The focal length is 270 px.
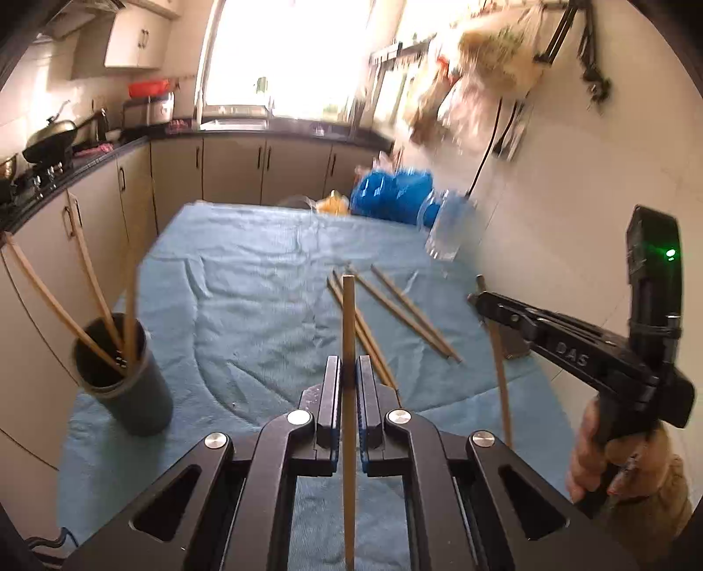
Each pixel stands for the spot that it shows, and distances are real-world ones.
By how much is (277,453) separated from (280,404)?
22.4cm

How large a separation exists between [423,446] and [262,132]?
154.3cm

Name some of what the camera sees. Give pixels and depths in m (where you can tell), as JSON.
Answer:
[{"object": "dark round holder", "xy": [128, 395], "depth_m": 0.146}, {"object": "long wooden chopstick", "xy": [348, 316]}, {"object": "blue cloth", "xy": [246, 286], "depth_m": 0.390}]

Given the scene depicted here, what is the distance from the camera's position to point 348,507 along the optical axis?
0.344 ft

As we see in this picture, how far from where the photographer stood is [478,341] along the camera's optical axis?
41.4cm

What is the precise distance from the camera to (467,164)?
30.39 inches

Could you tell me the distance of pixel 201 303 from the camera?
1.119ft

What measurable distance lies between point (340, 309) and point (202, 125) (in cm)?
159.9

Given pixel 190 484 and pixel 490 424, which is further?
pixel 490 424

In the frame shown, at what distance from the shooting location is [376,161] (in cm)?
125.2

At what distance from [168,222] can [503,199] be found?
1791 millimetres

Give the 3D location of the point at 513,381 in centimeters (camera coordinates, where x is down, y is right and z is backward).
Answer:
(14.1, 26.3, -35.8)

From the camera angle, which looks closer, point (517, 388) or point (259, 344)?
point (259, 344)

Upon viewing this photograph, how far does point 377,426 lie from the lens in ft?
0.251

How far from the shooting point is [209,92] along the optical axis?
1411mm

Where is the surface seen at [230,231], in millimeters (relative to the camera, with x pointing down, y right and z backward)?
(-126, -239, -498)

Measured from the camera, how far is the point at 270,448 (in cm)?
6.3

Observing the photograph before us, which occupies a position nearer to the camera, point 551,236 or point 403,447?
point 403,447
